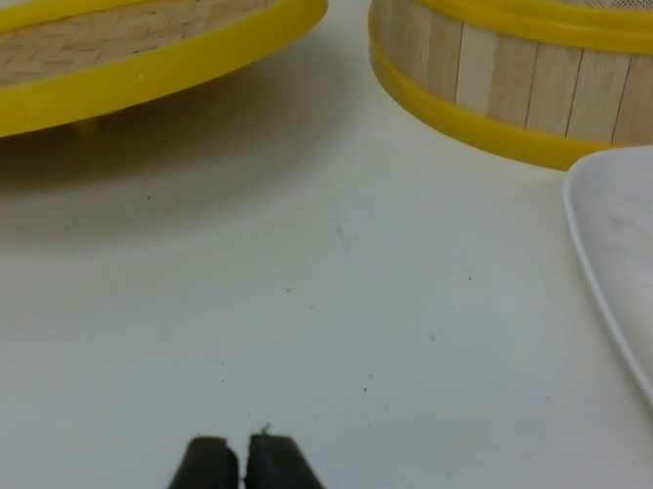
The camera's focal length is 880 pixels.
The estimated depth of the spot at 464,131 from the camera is 42.1cm.
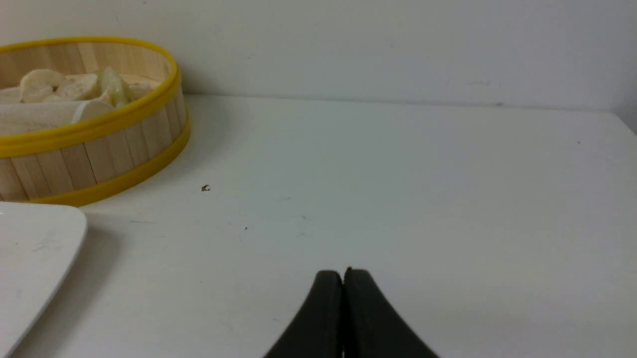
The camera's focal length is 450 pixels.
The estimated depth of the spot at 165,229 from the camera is 36.8cm.
